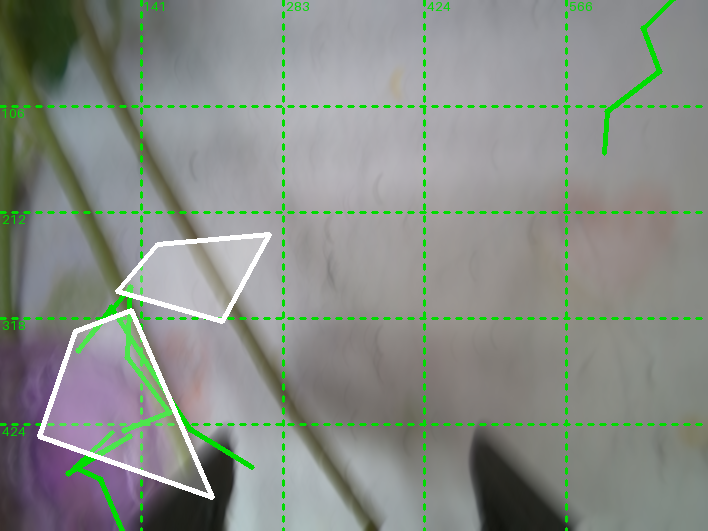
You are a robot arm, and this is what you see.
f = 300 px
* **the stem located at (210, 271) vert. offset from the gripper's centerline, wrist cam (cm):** up by 3.1
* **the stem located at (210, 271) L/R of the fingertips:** left
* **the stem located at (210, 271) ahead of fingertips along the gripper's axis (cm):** 5.6
